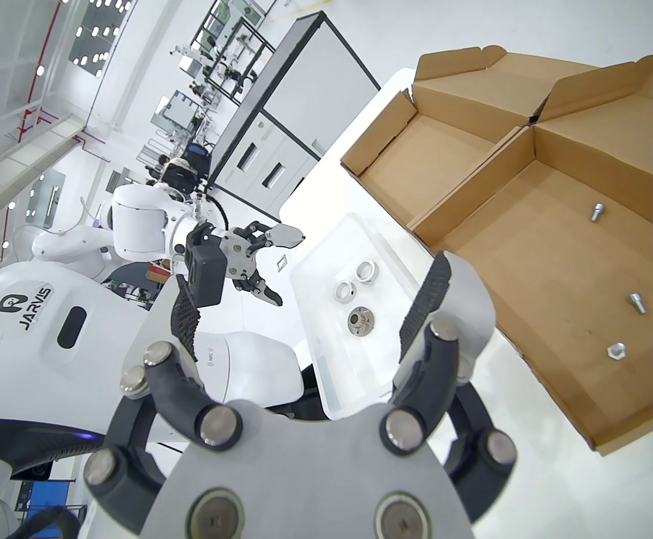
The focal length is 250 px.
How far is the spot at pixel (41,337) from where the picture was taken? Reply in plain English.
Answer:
Relative to the camera, the spot at pixel (41,337) sits at a depth of 11.8 inches.
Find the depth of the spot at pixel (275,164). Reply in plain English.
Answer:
Measured from the camera, the spot at pixel (275,164) is 43.1 inches away.
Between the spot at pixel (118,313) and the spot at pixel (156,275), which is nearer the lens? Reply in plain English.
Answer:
For the spot at pixel (156,275) versus the spot at pixel (118,313), closer to the camera is the spot at pixel (118,313).
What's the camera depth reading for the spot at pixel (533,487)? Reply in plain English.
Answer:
The photo places the spot at pixel (533,487) at a depth of 8.9 inches.
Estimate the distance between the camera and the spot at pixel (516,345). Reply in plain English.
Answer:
The camera is separated from the spot at pixel (516,345) by 11.2 inches.
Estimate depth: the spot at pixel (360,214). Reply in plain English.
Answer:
Relative to the camera, the spot at pixel (360,214) sits at a depth of 23.3 inches.
